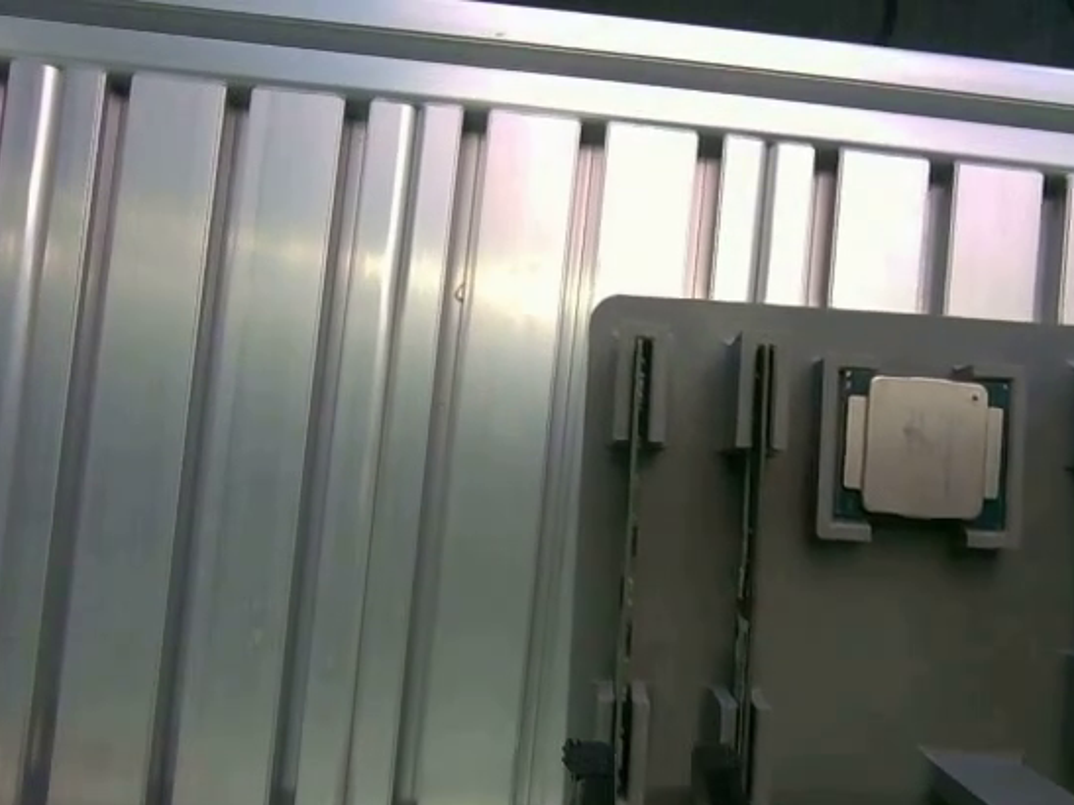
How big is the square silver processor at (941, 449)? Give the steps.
Real size ≈ 4.8 cm
Edge pixels: (847, 443), (998, 453)
Size in the image = √((998 - 847)² + (453 - 443)²) = 151 px
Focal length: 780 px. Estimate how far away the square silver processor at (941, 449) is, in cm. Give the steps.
Distance from the camera = focal length × real size / size in the image = 780 × 4.8 / 151 = 24.8 cm
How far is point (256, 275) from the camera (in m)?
0.256
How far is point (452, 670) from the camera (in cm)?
25.3
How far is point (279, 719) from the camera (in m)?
0.252
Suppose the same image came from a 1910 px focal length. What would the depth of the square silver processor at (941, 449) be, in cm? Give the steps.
Distance from the camera = focal length × real size / size in the image = 1910 × 4.8 / 151 = 60.7 cm
